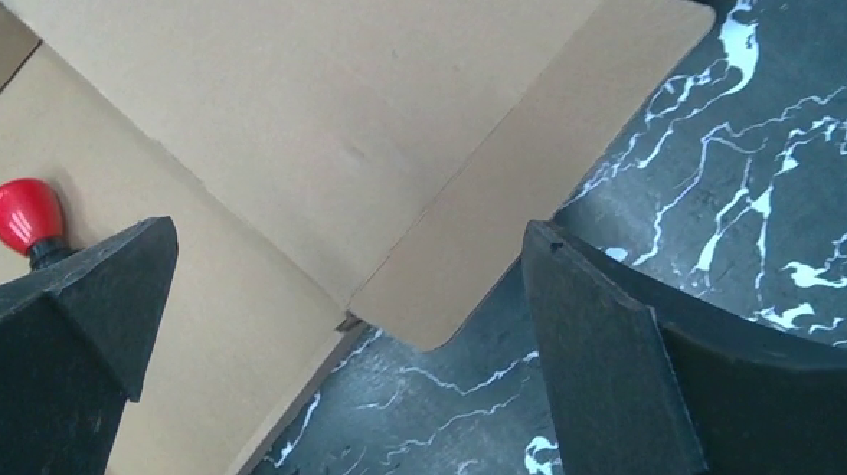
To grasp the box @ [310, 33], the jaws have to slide left.
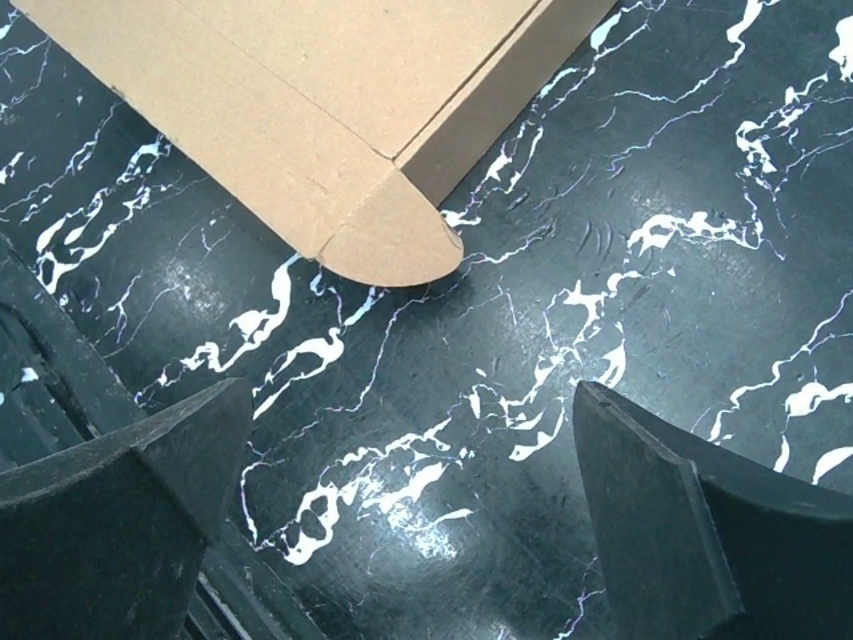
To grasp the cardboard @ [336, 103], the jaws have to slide left.
